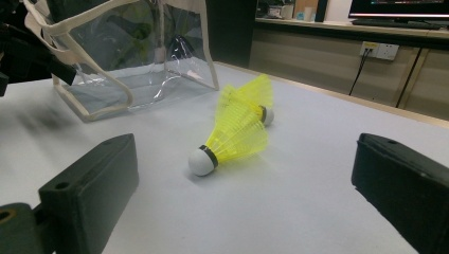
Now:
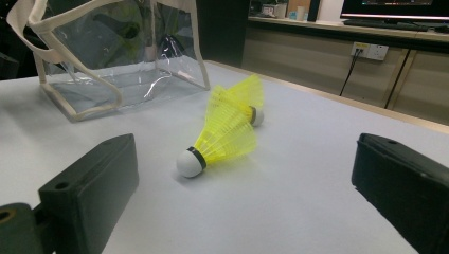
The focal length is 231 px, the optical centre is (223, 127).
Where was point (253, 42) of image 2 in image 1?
[260, 44]
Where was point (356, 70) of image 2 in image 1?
[365, 70]
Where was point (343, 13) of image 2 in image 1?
[352, 13]
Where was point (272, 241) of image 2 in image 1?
[286, 239]
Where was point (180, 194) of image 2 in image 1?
[192, 192]
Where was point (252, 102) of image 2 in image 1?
[262, 101]
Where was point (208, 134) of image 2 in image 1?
[219, 133]
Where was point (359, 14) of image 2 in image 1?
[368, 13]
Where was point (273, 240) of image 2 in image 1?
[287, 238]
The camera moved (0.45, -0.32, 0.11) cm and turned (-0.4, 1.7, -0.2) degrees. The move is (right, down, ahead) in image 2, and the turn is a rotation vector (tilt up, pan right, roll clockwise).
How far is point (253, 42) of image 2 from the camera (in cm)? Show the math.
Same point in image 1: (260, 44)
Lens distortion: small
Without the rotation = (260, 44) rotated by (0.4, -1.7, 0.2) degrees = (253, 43)
Shift in y = 43 - 42 = 1 px, too small to triangulate
Depth by eye ≈ 183.7 cm
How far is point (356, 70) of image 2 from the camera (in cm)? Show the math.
Same point in image 1: (365, 70)
Lens distortion: small
Without the rotation = (365, 70) rotated by (0.4, -1.7, 0.2) degrees = (356, 70)
Shift in x = 356 - 356 = 0 px, too small to triangulate
Depth by eye ≈ 142.0 cm
